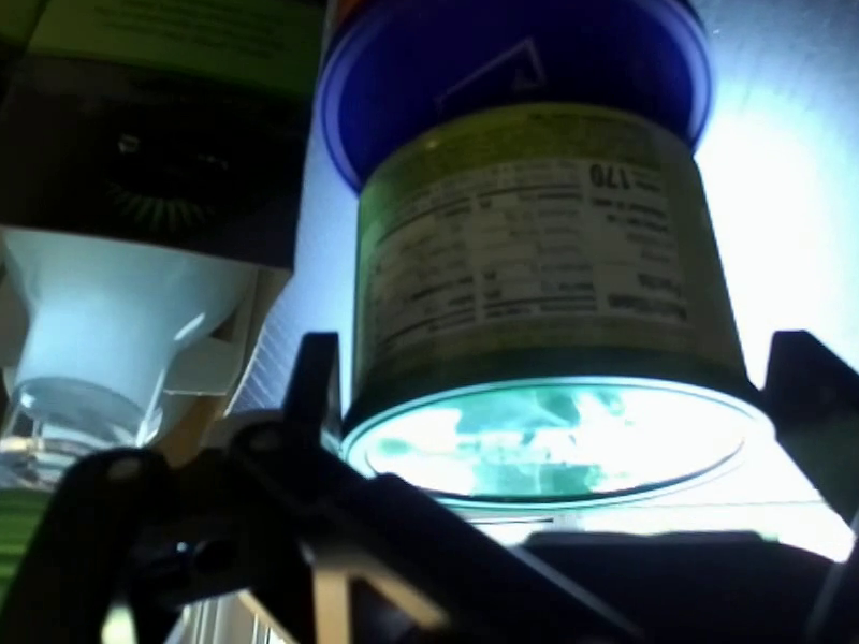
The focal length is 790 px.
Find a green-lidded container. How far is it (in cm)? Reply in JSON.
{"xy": [539, 379], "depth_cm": 11.5}
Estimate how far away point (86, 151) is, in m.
0.14
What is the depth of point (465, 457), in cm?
14.6
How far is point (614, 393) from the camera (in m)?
0.12
